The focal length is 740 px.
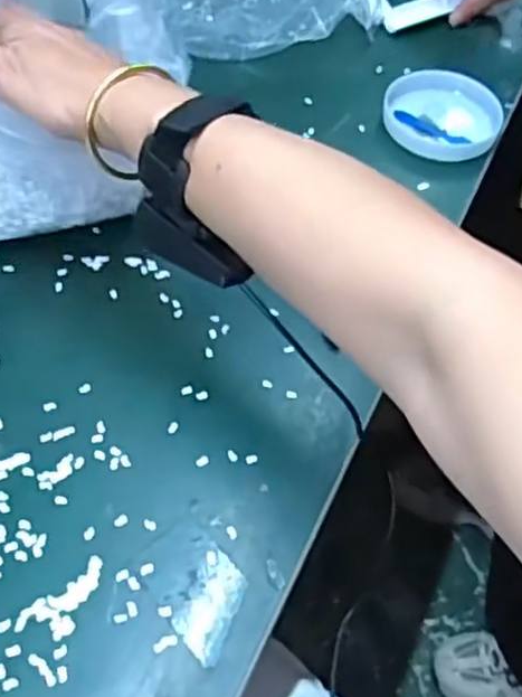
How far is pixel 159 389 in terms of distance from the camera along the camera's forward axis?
1.563 ft

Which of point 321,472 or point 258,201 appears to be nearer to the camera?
point 258,201

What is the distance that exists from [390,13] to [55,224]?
1.342 ft

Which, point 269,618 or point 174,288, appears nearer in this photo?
point 269,618

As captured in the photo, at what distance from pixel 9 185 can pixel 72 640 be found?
295 mm

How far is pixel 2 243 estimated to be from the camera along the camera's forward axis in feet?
1.769

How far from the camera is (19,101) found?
388 millimetres

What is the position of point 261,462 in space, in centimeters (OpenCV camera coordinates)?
(0.0, 6.9, 45.0)

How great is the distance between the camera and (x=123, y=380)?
0.480m

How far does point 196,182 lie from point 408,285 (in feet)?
0.415

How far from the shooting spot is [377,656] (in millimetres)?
1107

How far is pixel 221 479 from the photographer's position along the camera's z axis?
17.47 inches

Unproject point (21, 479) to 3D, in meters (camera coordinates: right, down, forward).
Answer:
(-0.139, 0.076, 0.441)

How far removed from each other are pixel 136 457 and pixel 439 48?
0.499 m

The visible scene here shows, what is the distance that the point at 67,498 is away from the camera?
0.436 m

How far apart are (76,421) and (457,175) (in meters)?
0.367

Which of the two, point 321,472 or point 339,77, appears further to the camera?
point 339,77

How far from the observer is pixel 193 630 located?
395 mm

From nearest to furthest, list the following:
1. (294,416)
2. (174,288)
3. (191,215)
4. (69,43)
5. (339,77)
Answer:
1. (191,215)
2. (69,43)
3. (294,416)
4. (174,288)
5. (339,77)

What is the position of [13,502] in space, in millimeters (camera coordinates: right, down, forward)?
(-141, 88, 434)

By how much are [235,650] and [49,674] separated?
0.307 feet

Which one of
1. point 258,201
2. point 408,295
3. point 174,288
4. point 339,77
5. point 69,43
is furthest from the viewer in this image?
point 339,77

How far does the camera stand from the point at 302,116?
633mm
